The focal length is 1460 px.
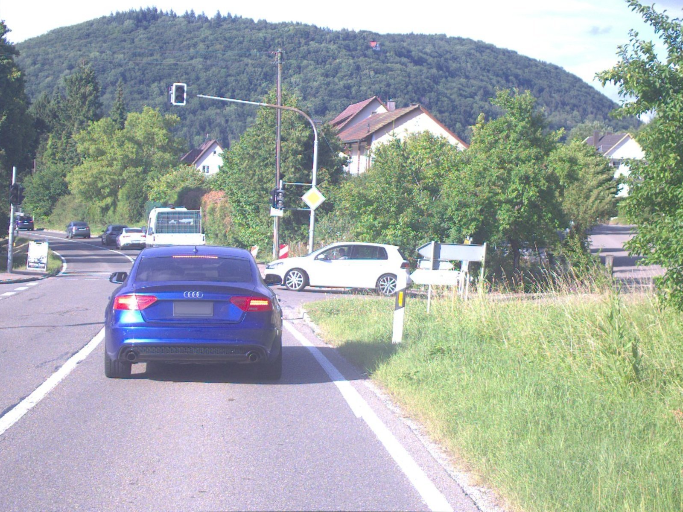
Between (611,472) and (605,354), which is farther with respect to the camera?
(605,354)

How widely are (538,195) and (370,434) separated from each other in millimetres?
34969

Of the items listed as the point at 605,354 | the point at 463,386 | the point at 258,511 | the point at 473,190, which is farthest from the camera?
the point at 473,190

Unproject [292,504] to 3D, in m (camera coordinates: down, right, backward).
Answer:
(1.38, -0.28, -8.19)

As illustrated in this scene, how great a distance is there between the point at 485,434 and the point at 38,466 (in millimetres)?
3097

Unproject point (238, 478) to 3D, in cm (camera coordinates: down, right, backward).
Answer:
(138, -64, -917)

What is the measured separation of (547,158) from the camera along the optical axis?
157ft

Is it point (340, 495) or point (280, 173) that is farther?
point (280, 173)

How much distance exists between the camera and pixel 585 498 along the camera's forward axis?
25.1 feet

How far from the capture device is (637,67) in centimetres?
1518

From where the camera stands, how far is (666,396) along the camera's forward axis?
38.1 feet

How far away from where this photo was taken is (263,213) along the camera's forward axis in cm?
7531

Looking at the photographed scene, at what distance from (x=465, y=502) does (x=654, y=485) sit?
1.15m

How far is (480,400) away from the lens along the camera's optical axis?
473 inches

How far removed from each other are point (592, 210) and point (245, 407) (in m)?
42.5

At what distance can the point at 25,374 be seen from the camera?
1521 cm

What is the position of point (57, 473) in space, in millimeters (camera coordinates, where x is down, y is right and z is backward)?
(1370, -1796, -9216)

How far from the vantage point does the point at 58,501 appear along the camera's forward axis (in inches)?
324

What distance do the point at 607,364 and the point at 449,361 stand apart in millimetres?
1898

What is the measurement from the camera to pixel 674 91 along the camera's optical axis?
15395 millimetres

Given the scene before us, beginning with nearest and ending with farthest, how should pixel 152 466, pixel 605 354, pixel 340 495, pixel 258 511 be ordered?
pixel 258 511 → pixel 340 495 → pixel 152 466 → pixel 605 354

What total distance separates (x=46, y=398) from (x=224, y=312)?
1.96 m

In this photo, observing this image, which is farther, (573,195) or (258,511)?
(573,195)
